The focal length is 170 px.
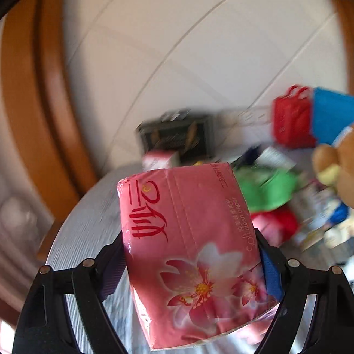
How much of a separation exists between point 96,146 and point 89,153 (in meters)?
0.05

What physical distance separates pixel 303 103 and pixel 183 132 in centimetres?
52.3

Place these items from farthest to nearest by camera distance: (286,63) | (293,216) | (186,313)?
1. (286,63)
2. (293,216)
3. (186,313)

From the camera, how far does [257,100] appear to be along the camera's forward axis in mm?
635

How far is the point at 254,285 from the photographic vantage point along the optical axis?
0.234 ft

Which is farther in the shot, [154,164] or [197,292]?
[154,164]

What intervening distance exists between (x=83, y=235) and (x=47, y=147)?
44.5cm

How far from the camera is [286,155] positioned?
23.03 inches

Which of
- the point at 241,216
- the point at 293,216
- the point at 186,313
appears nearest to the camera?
the point at 186,313

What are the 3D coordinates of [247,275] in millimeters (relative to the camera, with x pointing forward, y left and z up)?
(75, -38, -54)

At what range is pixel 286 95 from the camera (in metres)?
0.56

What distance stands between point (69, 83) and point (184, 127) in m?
0.56

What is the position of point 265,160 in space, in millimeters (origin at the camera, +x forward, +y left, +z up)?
(405, -236, 47)

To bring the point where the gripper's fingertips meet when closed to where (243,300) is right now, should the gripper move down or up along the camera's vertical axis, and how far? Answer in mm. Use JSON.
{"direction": "down", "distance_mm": 26}

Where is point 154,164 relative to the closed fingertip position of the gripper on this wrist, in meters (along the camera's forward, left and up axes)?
(0.443, 0.087, 0.081)

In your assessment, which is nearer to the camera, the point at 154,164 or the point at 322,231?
the point at 322,231

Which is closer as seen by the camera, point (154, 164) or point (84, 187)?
point (154, 164)

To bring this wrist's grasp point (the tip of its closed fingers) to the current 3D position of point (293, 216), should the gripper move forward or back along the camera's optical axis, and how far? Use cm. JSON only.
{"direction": "forward", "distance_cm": 11.6}

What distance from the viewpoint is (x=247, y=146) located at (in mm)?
716

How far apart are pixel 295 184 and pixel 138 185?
251 millimetres

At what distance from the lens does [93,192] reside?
2.059 feet

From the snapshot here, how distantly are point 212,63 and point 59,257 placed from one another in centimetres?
87.0

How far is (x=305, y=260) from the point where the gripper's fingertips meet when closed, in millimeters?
296

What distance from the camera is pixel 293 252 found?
25.7 centimetres

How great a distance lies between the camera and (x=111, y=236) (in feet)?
1.32

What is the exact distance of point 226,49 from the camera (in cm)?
52.6

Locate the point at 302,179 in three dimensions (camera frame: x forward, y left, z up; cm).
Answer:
(32.0, -29.6, -0.2)
